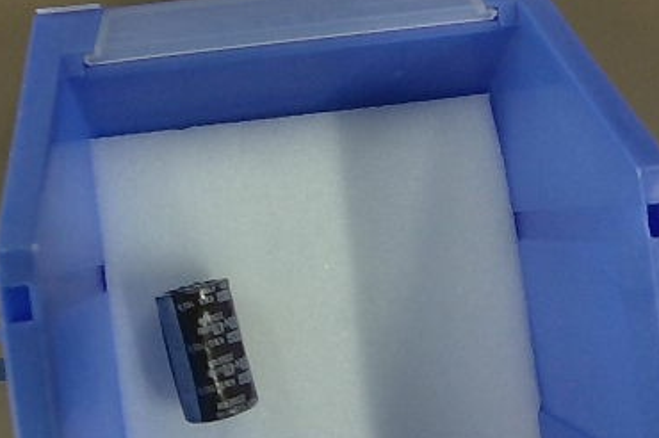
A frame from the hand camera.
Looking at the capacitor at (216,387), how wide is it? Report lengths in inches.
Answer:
~1.2 inches
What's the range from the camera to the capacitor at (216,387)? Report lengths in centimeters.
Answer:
~33.8 centimeters
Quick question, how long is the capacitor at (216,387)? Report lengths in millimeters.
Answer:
~55 millimeters
